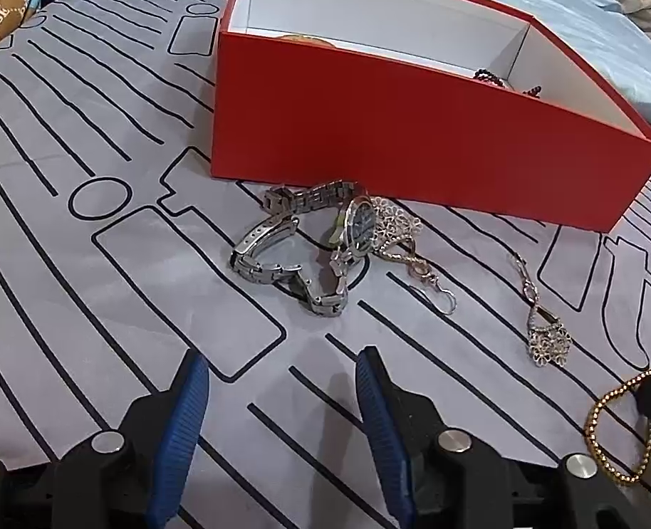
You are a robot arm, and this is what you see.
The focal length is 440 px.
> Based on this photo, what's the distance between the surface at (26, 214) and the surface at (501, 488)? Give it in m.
0.177 m
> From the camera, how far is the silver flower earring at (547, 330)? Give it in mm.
167 mm
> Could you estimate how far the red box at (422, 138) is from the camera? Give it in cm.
16.8 cm
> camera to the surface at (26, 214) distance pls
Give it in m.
0.143 m
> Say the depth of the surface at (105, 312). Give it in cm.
12.9 cm
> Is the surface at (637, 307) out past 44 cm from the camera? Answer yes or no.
no
